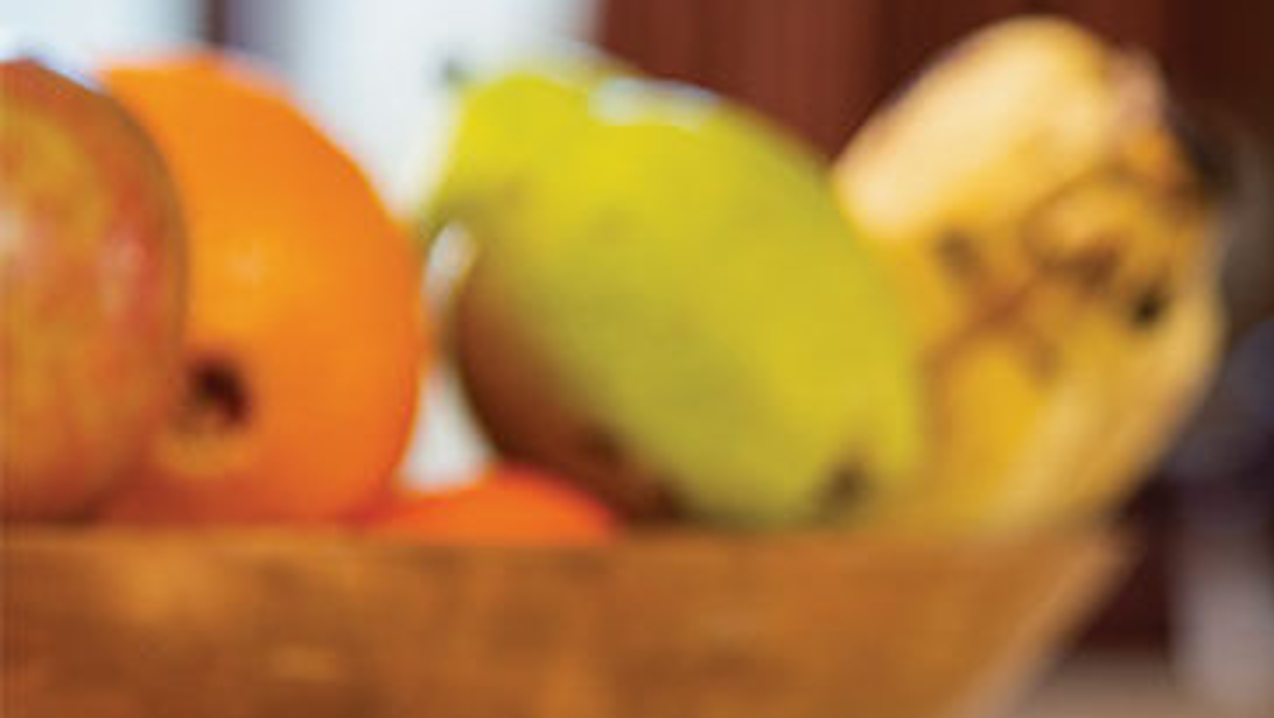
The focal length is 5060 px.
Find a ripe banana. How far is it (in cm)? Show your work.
Pixel: (1041, 271)
Edge pixels: (1027, 19), (1051, 520)
Size in pixels = √((1051 - 1027)² + (520 - 19)²) = 502 px
True size ≈ 9.1 cm
Distance = focal length · true size / size in pixels = 5060 · 9.1 / 502 = 91.7 cm
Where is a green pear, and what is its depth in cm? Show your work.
Pixel: (670, 302)
Edge pixels: (460, 110), (883, 492)
Size in pixels = √((883 - 460)² + (492 - 110)²) = 570 px
True size ≈ 9.3 cm
Distance = focal length · true size / size in pixels = 5060 · 9.3 / 570 = 82.6 cm
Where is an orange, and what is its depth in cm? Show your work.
Pixel: (274, 309)
Edge pixels: (243, 64), (302, 520)
Size in pixels = √((302 - 243)² + (520 - 64)²) = 460 px
True size ≈ 7.1 cm
Distance = focal length · true size / size in pixels = 5060 · 7.1 / 460 = 78.1 cm
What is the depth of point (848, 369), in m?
0.833
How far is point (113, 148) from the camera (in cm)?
74.1
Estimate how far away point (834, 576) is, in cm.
82.5
